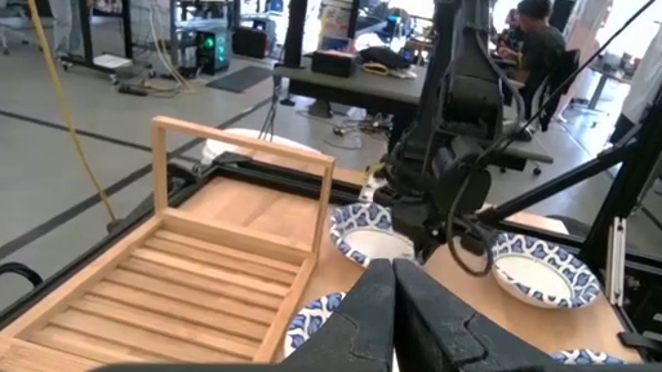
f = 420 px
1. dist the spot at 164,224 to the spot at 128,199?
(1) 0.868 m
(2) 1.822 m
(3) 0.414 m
(2)
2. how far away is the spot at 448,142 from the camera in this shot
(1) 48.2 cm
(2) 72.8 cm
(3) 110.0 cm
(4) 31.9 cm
(1)
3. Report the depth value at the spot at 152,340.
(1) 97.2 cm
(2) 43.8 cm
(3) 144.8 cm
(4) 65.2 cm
(2)
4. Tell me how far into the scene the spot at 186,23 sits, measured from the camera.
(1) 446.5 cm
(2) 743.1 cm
(1)
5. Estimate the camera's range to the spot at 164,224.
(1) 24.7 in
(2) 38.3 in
(1)
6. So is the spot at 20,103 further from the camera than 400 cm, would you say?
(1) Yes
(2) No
(2)
